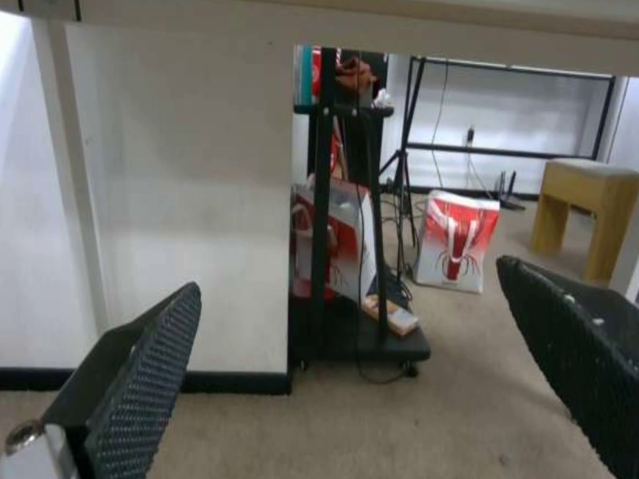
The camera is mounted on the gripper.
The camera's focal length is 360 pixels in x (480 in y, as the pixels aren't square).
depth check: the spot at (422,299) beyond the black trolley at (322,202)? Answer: Yes
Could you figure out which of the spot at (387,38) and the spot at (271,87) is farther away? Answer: The spot at (271,87)
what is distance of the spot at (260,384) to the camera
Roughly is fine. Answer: About 93 cm
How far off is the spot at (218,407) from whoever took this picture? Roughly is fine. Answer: About 89 cm
